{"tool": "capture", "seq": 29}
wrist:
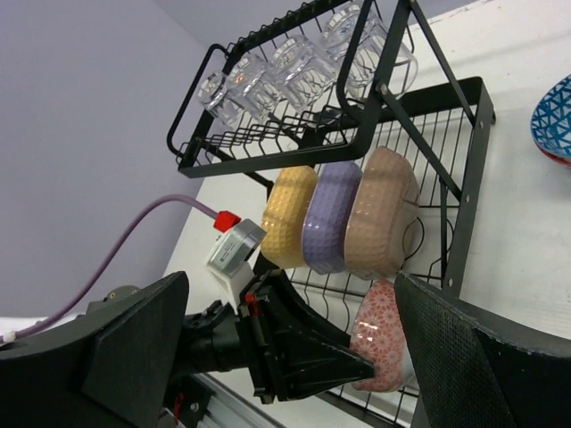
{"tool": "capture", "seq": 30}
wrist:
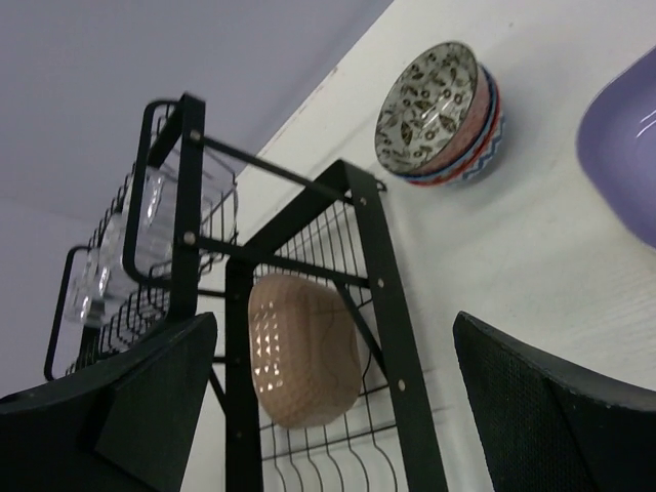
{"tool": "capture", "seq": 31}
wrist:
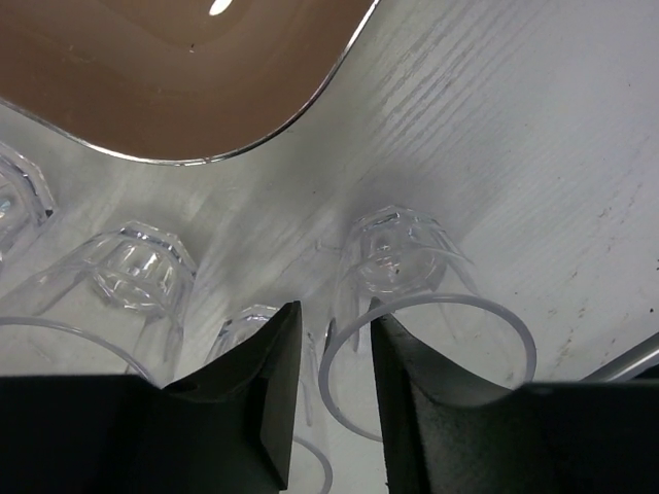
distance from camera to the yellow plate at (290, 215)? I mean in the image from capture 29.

The distance between the camera and the yellow plate at (290, 215) comes out to 16.9 inches.

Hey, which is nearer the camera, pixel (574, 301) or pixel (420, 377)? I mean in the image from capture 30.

In the depth comparison of pixel (574, 301) and pixel (420, 377), the closer one is pixel (574, 301).

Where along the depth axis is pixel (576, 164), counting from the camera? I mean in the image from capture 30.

The distance between the camera and pixel (576, 164) comes out to 12.4 inches.

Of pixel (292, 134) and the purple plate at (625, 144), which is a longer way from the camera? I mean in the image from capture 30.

Looking at pixel (292, 134) and the purple plate at (625, 144), the one further back is pixel (292, 134).

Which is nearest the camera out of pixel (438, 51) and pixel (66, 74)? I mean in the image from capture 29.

Pixel (438, 51) and pixel (66, 74) differ in depth, and the closer of them is pixel (438, 51).

